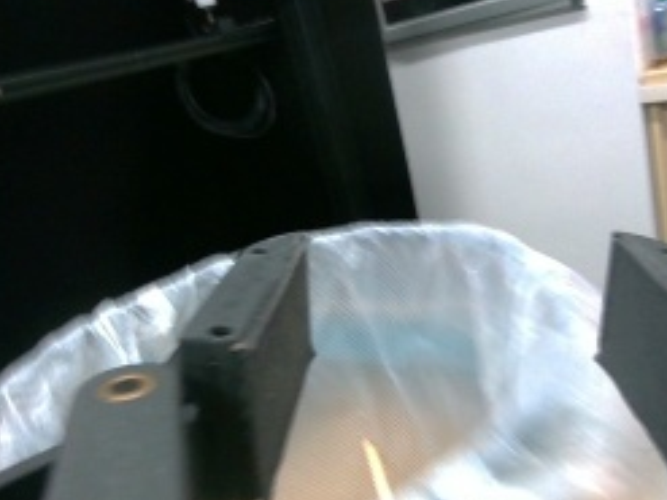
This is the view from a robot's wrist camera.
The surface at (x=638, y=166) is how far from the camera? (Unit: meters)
about 1.299 meters
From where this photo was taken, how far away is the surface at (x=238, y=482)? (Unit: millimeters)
about 81 millimeters
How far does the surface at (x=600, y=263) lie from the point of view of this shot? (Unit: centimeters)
about 147.9 centimeters
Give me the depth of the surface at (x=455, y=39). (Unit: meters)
about 1.503 meters
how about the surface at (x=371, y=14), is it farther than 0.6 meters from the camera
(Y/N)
Y
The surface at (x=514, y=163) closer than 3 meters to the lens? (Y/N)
Y
